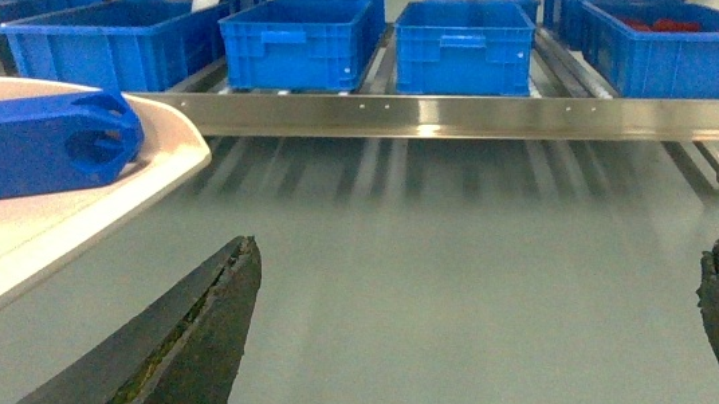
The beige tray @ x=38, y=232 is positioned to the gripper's left.
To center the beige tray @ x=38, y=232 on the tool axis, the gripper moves 20 cm left and 10 cm down.
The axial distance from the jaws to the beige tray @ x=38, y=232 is 12 cm.
